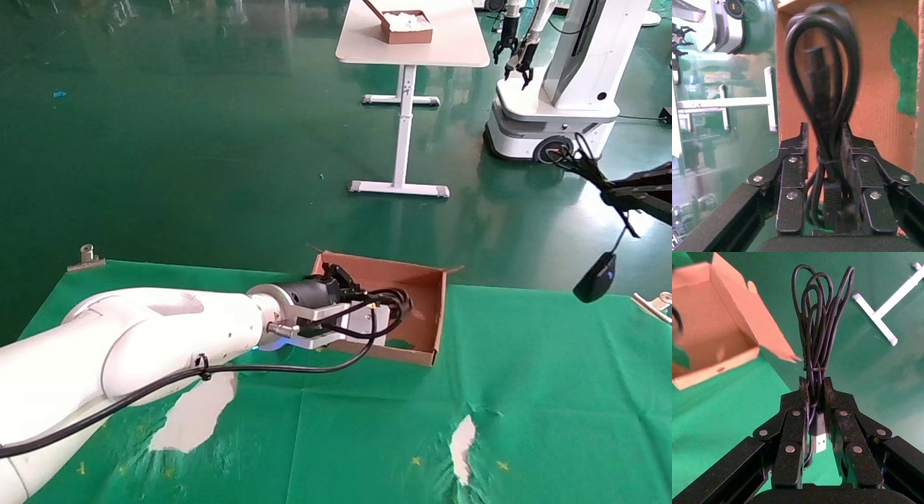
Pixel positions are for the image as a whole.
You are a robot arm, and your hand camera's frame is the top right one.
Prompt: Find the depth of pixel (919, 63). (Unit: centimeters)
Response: Close to 20.1 centimeters.

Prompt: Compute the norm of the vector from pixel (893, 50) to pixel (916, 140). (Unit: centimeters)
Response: 10.7 centimeters

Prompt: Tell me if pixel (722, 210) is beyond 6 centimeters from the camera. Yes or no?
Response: Yes

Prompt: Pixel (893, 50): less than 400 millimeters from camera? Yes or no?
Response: Yes

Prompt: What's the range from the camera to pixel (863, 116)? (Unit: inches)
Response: Pixel (863, 116) sits about 11.4 inches away.

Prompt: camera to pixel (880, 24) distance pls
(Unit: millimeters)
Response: Around 256 millimeters.

